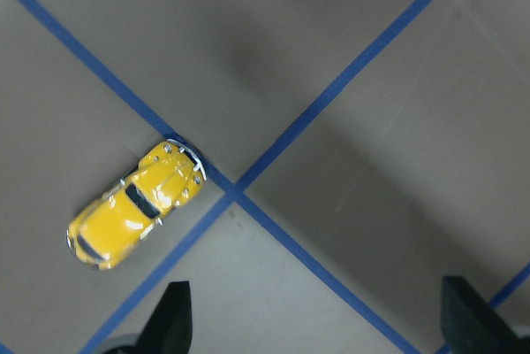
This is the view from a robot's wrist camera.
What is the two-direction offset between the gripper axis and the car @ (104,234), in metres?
0.140 m to the left, then 0.023 m down
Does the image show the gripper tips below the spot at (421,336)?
no
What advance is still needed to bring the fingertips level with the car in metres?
0.131 m
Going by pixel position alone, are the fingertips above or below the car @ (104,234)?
below
